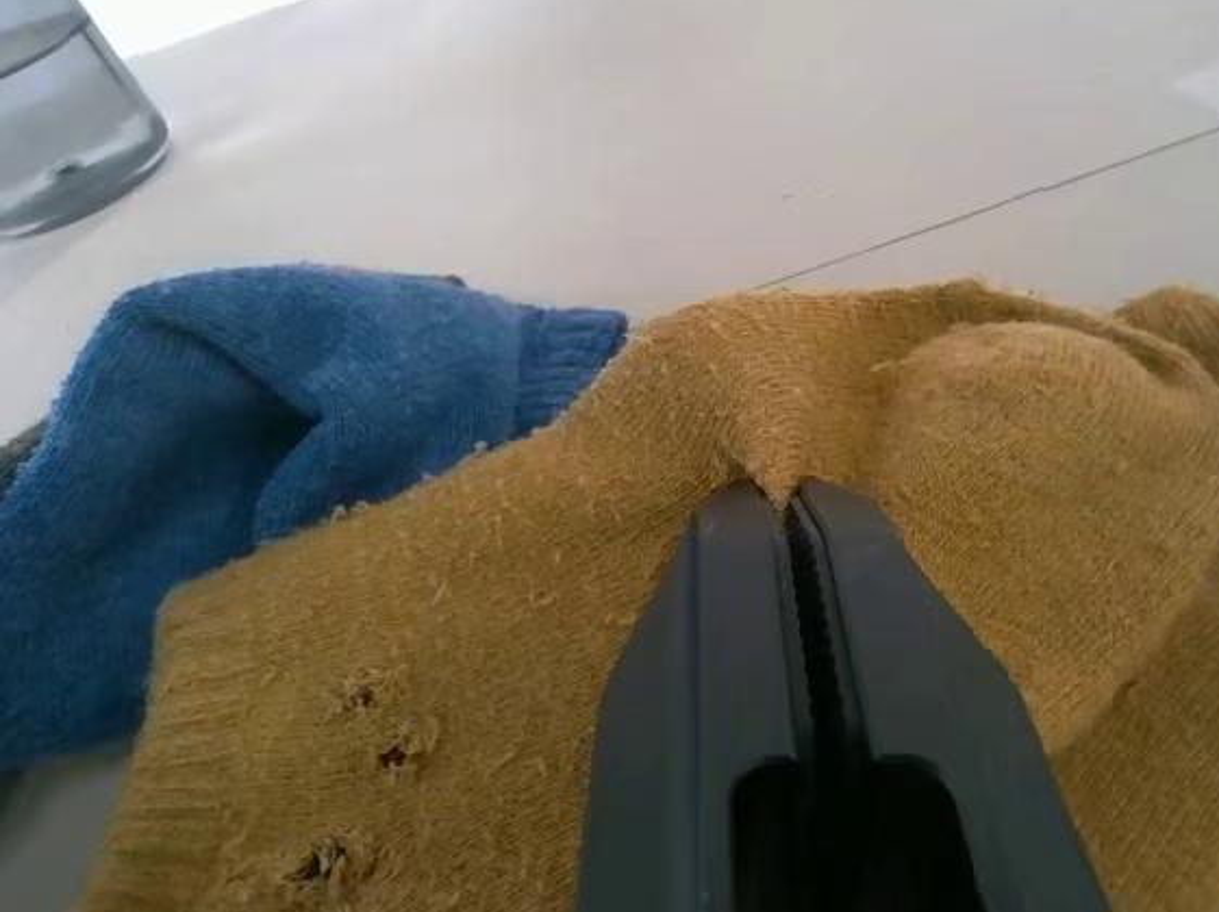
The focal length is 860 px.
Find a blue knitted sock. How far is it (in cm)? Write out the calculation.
Location: (264, 444)
Edge pixels: (126, 293), (300, 526)
Size in pixels = sqrt((300 - 126)^2 + (526 - 293)^2) = 291 px
Physical size: about 3.9 cm
Distance = focal length * physical size / size in pixels = 860 * 3.9 / 291 = 11.5 cm
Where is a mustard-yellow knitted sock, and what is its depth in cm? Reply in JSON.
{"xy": [533, 598], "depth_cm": 10.2}
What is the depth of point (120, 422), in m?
0.112
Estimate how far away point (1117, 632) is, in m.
0.092
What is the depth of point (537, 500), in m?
0.108
